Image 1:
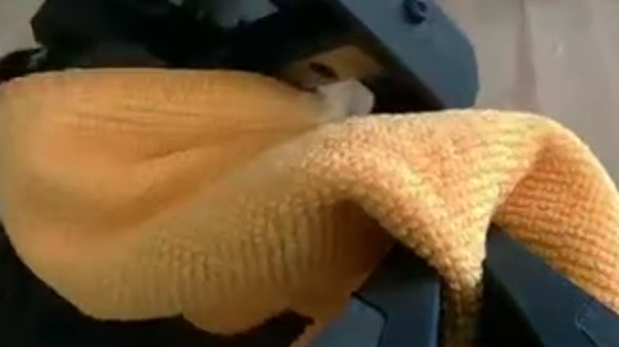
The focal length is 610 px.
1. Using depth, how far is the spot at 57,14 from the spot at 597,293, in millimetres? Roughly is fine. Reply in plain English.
approx 135 millimetres
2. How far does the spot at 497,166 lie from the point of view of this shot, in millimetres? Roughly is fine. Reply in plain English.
Roughly 94 millimetres from the viewpoint.
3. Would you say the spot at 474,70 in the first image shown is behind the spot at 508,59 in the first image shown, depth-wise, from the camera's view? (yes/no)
no
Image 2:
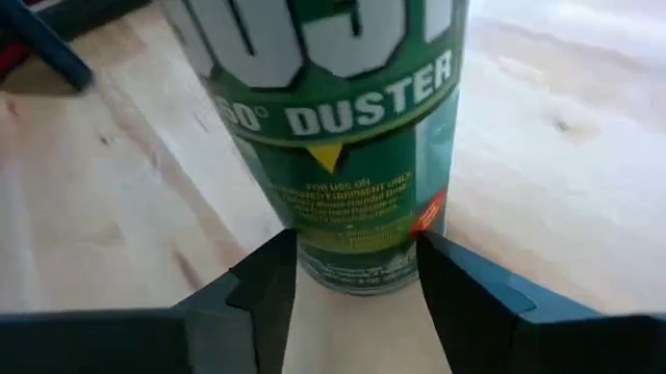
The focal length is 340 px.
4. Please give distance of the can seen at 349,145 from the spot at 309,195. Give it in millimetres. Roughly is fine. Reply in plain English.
It comes to 20 millimetres.
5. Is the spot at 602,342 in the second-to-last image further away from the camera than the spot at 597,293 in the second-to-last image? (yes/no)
no
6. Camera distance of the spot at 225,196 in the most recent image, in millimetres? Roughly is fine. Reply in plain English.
The spot at 225,196 in the most recent image sits about 198 millimetres away.
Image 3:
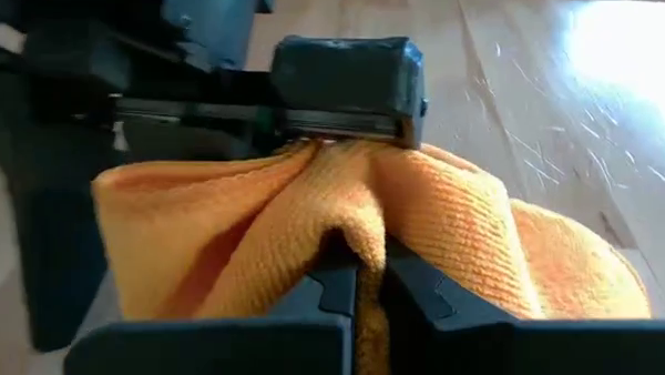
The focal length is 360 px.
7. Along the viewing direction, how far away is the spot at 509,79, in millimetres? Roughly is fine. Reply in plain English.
Estimated at 256 millimetres.
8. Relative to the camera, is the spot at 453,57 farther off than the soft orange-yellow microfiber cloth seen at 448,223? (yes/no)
yes
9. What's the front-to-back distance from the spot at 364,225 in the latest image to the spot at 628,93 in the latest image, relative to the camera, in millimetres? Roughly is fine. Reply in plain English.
Close to 162 millimetres.
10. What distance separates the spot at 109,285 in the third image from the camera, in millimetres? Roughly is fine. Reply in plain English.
That's 151 millimetres.
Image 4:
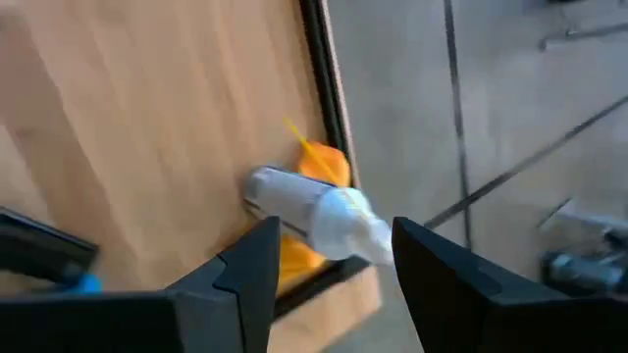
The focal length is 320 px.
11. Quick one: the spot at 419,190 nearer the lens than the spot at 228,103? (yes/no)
no
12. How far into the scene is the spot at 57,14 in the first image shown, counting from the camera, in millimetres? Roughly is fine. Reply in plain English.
154 millimetres.
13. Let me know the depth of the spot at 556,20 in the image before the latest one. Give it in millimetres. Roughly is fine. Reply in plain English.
Around 321 millimetres.
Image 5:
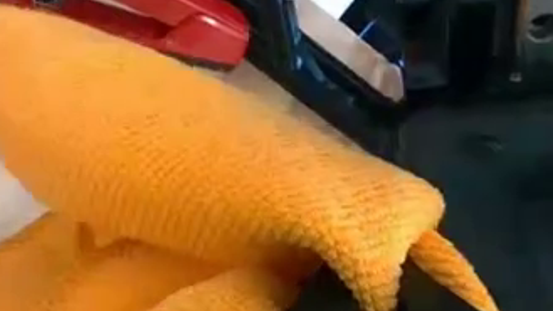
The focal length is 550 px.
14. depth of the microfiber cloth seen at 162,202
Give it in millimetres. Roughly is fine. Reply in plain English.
The microfiber cloth seen at 162,202 sits about 100 millimetres away.
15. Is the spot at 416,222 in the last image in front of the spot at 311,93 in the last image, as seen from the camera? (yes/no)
yes
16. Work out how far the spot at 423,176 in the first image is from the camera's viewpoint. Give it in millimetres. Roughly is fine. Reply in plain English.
Estimated at 89 millimetres.
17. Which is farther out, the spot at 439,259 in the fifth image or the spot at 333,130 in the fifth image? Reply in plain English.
Looks like the spot at 333,130 in the fifth image.
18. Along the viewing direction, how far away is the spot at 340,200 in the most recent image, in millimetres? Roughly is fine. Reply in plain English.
91 millimetres.
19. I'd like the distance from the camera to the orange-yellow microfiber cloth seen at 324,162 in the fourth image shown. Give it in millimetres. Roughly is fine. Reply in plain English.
The camera is 422 millimetres from the orange-yellow microfiber cloth seen at 324,162 in the fourth image shown.
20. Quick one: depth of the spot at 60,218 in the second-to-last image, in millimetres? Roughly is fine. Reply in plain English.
The spot at 60,218 in the second-to-last image sits about 303 millimetres away.
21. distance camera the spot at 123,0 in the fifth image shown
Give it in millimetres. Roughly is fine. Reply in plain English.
420 millimetres.
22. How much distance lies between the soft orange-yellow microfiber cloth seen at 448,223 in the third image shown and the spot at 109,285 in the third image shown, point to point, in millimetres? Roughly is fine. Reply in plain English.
It comes to 140 millimetres.
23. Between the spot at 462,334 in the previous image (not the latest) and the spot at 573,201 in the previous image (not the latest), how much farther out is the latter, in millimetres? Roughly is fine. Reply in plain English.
Around 3177 millimetres deeper.
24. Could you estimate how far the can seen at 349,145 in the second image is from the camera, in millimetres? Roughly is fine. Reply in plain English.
Estimated at 73 millimetres.
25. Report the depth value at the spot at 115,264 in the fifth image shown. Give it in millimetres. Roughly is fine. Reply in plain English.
Maybe 118 millimetres.
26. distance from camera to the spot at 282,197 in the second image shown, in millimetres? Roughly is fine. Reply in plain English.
Maybe 93 millimetres.
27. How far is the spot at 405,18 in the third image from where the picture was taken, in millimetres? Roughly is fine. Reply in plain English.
Looks like 313 millimetres.
